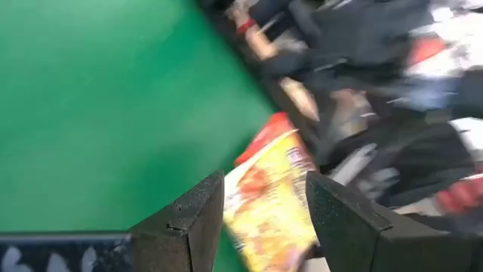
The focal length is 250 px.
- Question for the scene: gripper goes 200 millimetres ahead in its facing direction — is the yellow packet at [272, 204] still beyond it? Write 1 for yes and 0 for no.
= 0
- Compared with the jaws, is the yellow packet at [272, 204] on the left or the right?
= right
